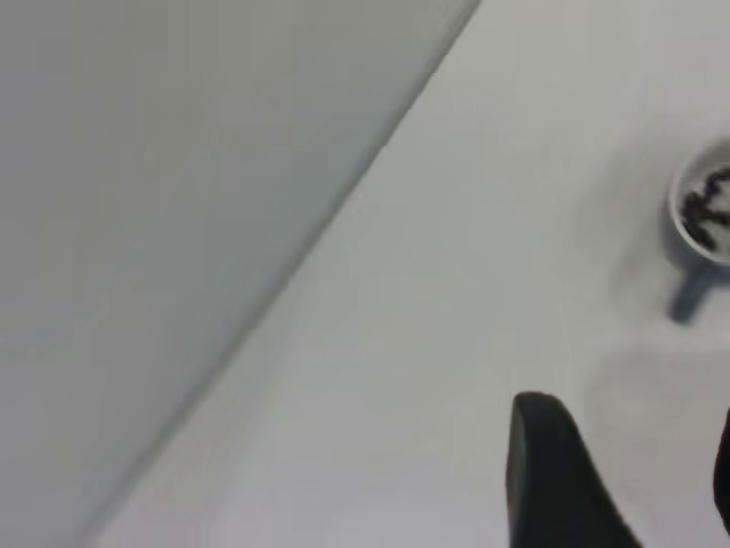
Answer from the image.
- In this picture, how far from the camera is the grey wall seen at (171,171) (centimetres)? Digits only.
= 46.3
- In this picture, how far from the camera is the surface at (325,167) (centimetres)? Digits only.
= 58.1
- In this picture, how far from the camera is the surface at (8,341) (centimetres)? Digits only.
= 45.4
